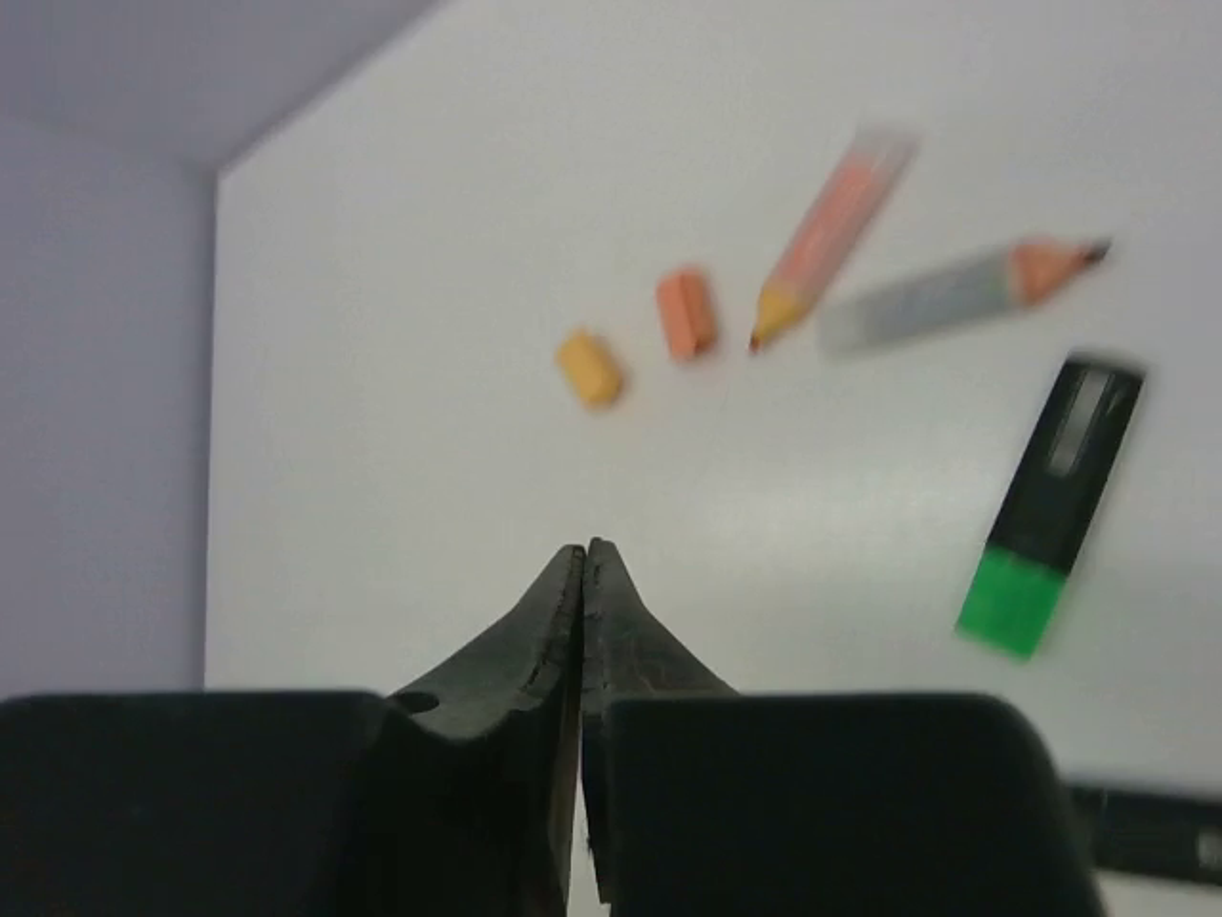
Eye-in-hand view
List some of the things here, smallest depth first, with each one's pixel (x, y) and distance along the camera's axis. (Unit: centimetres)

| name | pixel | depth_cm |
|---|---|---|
| black marker | [1129, 831] | 22.9 |
| black green highlighter | [1035, 539] | 25.1 |
| gray pencil | [1026, 274] | 26.1 |
| orange eraser | [684, 306] | 34.8 |
| yellow eraser | [590, 369] | 38.3 |

